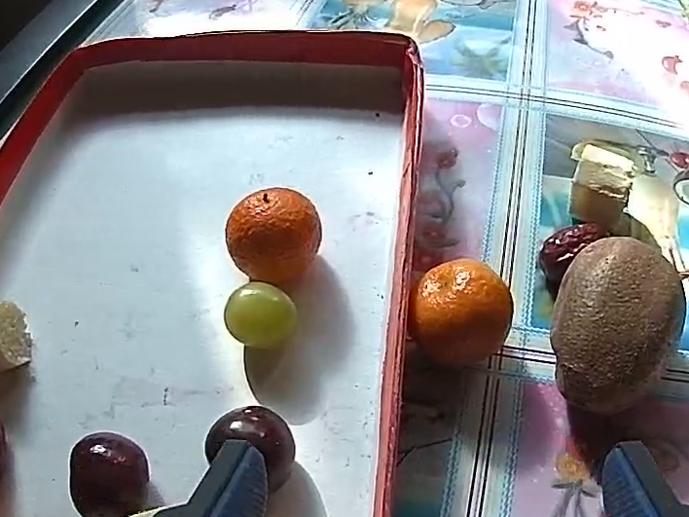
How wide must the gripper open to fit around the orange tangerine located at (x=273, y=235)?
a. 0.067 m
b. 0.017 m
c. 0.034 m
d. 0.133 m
c
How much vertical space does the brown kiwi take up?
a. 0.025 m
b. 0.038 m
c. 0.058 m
b
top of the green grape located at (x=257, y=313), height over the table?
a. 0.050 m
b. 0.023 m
b
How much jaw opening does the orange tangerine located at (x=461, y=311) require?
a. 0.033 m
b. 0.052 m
a
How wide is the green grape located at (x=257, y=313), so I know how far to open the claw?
0.025 m
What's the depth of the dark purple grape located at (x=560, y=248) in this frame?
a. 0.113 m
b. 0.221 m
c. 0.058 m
b
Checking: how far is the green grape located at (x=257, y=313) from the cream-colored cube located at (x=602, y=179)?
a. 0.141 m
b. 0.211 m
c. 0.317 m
a
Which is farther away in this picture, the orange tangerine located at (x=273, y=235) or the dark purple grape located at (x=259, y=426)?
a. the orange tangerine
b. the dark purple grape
a
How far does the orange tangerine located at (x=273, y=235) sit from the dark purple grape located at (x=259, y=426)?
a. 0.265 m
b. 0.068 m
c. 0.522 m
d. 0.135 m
b
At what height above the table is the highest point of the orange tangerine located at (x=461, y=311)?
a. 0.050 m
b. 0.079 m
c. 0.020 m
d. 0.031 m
d
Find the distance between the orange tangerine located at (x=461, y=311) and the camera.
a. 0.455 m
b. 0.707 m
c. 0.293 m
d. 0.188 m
d
